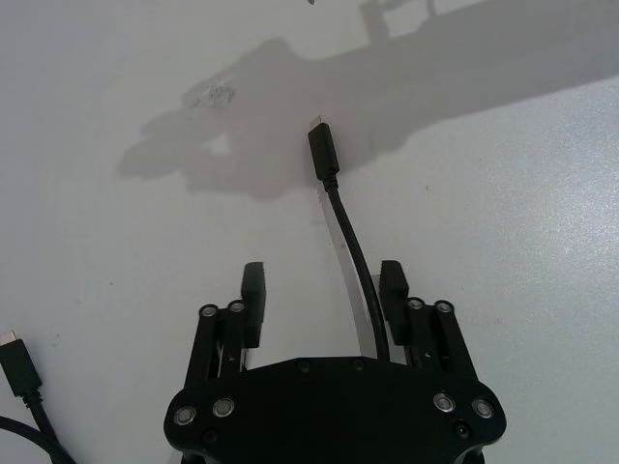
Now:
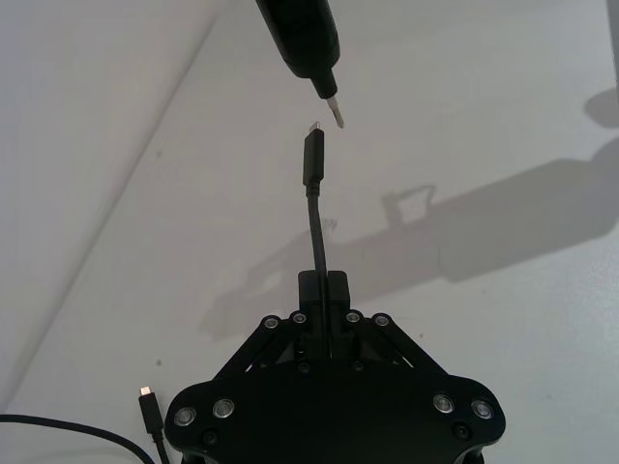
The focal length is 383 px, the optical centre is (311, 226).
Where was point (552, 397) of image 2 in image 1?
[502, 318]
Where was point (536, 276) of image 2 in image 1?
[494, 169]
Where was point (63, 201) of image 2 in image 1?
out of view
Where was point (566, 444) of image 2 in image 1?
[512, 371]
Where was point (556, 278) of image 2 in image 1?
[518, 172]
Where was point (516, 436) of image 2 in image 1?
hidden
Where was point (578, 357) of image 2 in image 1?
[536, 268]
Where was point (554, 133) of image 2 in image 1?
out of view
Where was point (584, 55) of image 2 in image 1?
out of view
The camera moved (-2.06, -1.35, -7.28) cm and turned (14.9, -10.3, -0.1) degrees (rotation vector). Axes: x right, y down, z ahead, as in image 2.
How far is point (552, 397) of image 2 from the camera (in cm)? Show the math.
Match in image 1: (502, 318)
Lens distortion: small
Without the rotation = (502, 318) rotated by (-14.9, 10.3, 0.1) degrees = (627, 454)
Shift in x = 627 - 552 = 75 px
Pixels from centre = 627 - 311 = 316 px
Depth = (focal length * move right - pixels from centre * move ahead) / shift = (383 * (-2.06) - 316 * (-7.28)) / 75 = (-788.98 - (-2300.48)) / 75 = 1511.5 / 75 = 20.2 cm
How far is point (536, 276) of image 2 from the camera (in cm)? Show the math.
Match in image 1: (494, 169)
Lens distortion: small
Without the rotation = (494, 169) rotated by (-14.9, 10.3, 0.1) degrees = (587, 269)
Shift in x = 587 - 536 = 51 px
Pixels from centre = 587 - 311 = 276 px
Depth = (focal length * move right - pixels from centre * move ahead) / shift = (383 * (-2.06) - 276 * (-7.28)) / 51 = (-788.98 - (-2009.28)) / 51 = 1220.3 / 51 = 23.9 cm
